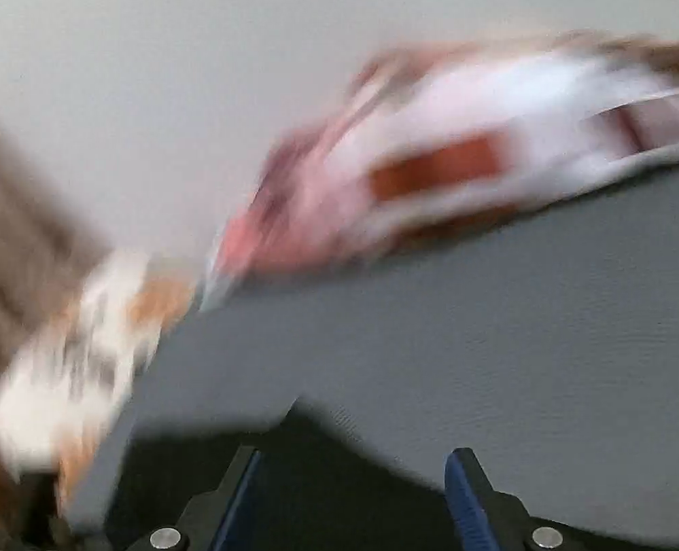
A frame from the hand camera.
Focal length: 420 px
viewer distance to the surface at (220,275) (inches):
25.4
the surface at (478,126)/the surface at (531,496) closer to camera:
surface at (531,496)
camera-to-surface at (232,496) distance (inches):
3.5
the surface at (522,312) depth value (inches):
11.1
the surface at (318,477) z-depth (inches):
10.6
